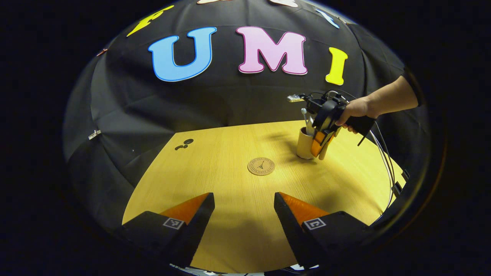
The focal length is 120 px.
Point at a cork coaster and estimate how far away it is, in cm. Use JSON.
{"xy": [261, 166], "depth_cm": 38.9}
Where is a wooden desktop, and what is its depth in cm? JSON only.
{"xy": [238, 214], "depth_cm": 24.4}
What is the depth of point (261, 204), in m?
0.267
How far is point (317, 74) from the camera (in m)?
0.499
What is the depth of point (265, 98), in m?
0.585
